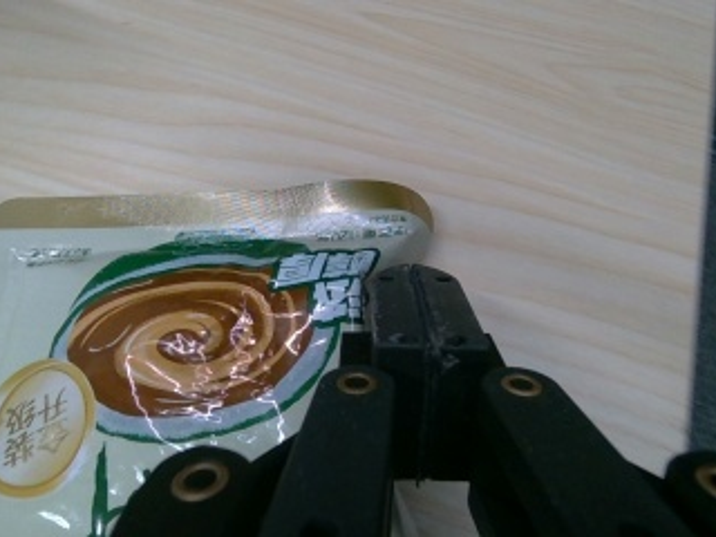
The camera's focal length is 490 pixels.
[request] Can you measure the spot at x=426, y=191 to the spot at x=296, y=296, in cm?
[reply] 6.6 cm
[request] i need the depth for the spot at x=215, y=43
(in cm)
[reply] 17.9 cm
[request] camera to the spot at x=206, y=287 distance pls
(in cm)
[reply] 12.8 cm
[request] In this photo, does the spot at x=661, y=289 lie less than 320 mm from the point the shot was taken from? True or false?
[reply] True
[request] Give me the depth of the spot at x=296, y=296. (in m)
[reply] 0.108 m
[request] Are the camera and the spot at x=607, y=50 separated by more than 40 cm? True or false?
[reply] False
